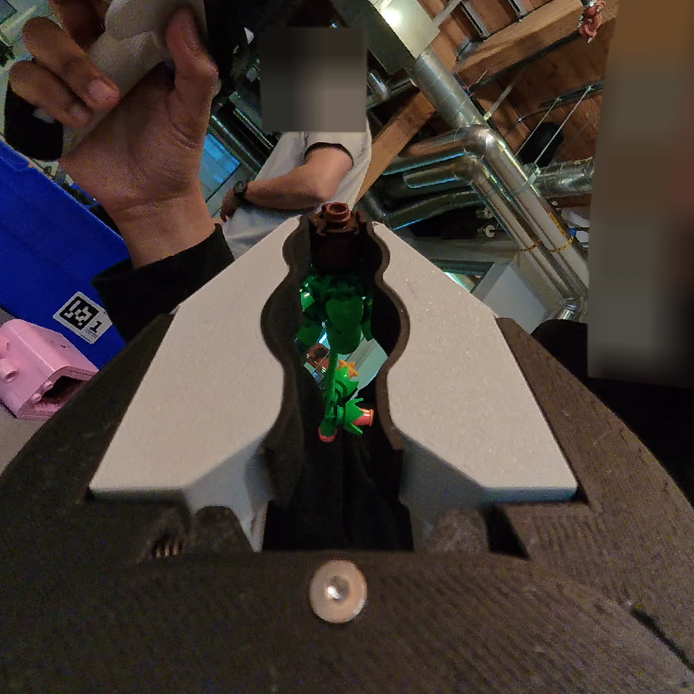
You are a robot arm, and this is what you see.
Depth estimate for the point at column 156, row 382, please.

8.1 cm

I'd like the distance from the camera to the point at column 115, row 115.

25.5 cm

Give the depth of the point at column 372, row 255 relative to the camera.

12.1 cm

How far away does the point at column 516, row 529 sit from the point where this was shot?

6.5 cm

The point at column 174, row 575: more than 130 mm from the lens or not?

nope

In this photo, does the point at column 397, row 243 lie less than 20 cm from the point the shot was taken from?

yep

